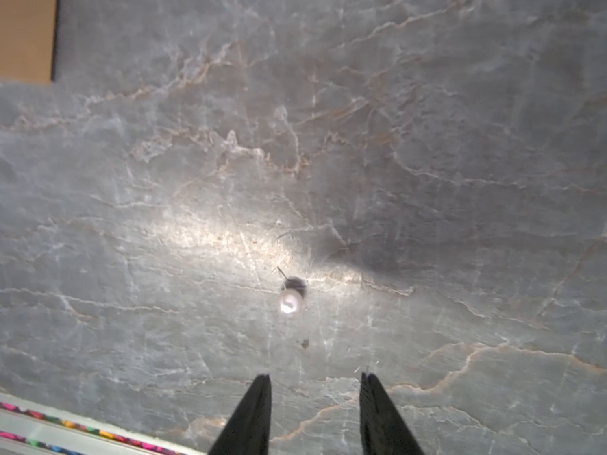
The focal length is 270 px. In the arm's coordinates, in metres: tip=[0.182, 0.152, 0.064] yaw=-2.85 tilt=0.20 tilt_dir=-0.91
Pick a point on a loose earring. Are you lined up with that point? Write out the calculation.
Loose earring: pixel (292, 302)
Spot straight below the gripper: (322, 308)
Error right in the picture: about -0.015 m
Error up in the picture: about 0.009 m
Picture right, in the arm's axes = (cos(yaw), sin(yaw)) = (cos(-2.85), sin(-2.85)) = (-0.958, -0.287)
Picture up, in the arm's axes = (-sin(yaw), cos(yaw)) = (0.287, -0.958)
Move = error right * picture right + error up * picture up = -0.015 * (-0.958, -0.287) + 0.009 * (0.287, -0.958) = (0.017, -0.004) m
Target = tip + move = (0.182, 0.152) + (0.017, -0.004) = (0.199, 0.148) m
Distance to move = sqrt(0.017^2 + (-0.004)^2) = 0.017 m
Lined up (within 0.02 m)? 0.017 < 0.02, so yes
